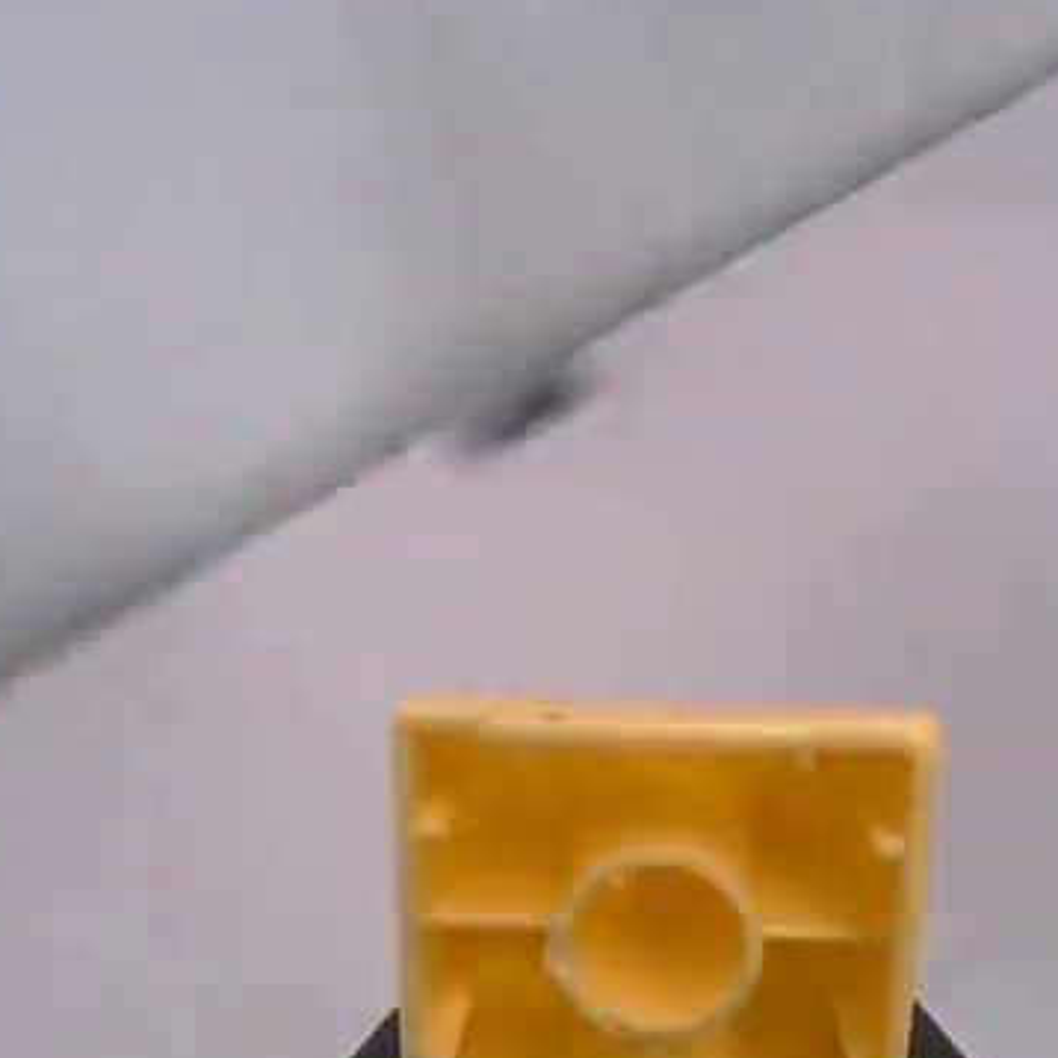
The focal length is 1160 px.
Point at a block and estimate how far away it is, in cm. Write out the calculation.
Pixel: (657, 1000)
Edges: (403, 1019), (908, 1019)
Apparent size = 908 − 403 = 505 px
Real size ≈ 3.3 cm
Depth = focal length × real size / apparent size = 1160 × 3.3 / 505 = 7.6 cm
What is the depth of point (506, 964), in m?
0.076
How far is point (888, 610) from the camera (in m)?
0.435
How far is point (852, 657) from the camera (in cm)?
42.2
